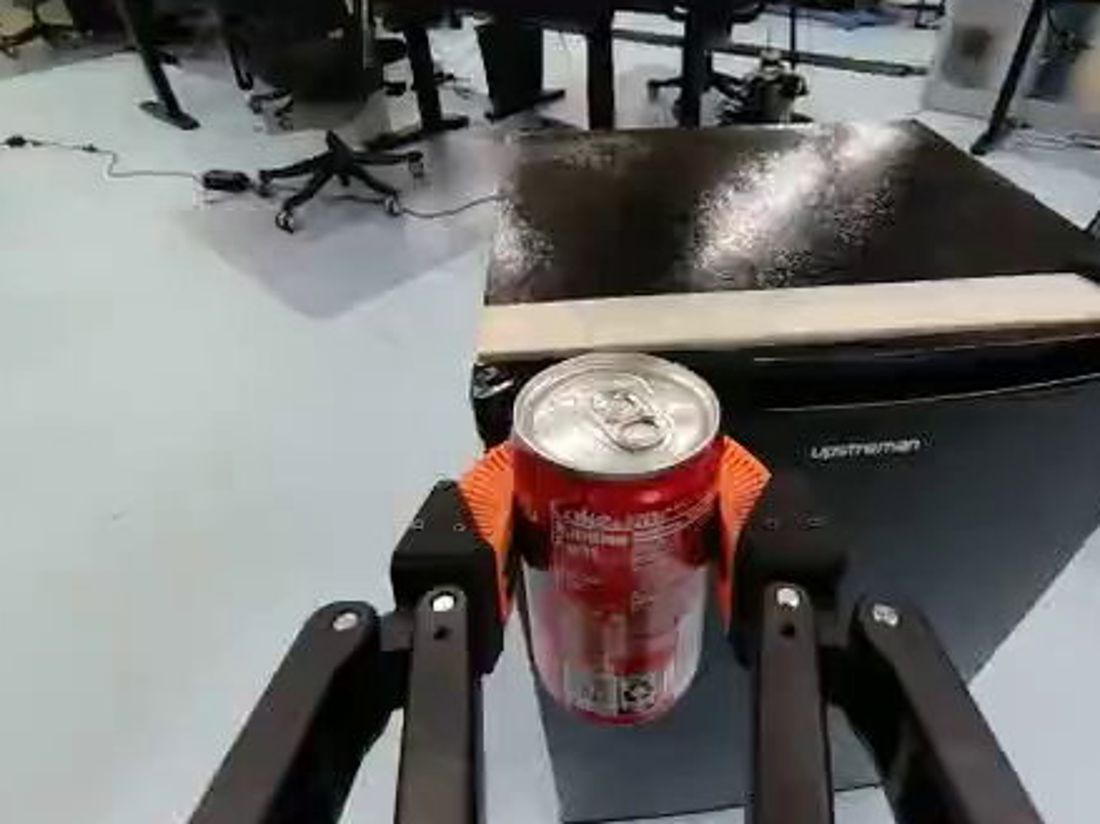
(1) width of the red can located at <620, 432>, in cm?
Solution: 4.6
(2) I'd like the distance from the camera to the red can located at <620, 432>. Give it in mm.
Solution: 144
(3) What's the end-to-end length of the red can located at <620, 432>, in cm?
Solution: 10.8
